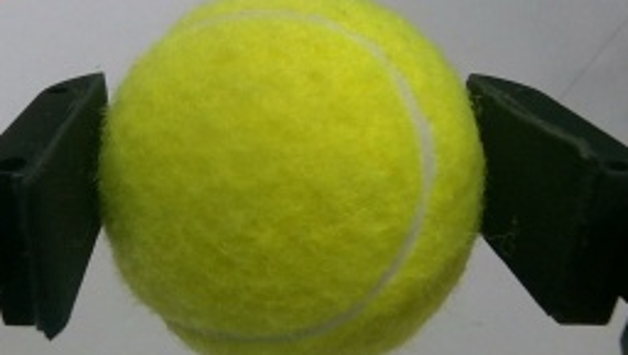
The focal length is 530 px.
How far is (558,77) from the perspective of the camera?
36.8cm

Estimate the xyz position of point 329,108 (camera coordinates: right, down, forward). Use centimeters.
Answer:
(0.2, -1.0, 8.1)

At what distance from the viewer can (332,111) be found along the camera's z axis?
0.081m

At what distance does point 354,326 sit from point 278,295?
1.4cm

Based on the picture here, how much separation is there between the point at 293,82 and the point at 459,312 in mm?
198

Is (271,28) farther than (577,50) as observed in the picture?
No

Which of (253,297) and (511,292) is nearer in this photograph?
(253,297)

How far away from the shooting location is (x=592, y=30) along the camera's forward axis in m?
0.408

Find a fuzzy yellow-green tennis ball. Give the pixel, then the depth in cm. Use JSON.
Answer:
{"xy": [293, 177], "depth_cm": 7.9}

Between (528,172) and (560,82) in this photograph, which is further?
(560,82)

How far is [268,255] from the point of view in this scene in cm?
8.1

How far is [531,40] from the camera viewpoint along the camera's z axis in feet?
1.268

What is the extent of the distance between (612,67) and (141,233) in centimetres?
38.6

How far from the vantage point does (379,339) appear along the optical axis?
0.090 metres

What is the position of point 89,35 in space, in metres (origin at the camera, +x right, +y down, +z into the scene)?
(-0.139, -0.088, 0.313)

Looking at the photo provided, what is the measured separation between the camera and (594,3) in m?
0.431

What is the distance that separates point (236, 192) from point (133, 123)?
0.023m

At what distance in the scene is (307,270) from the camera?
0.082 m
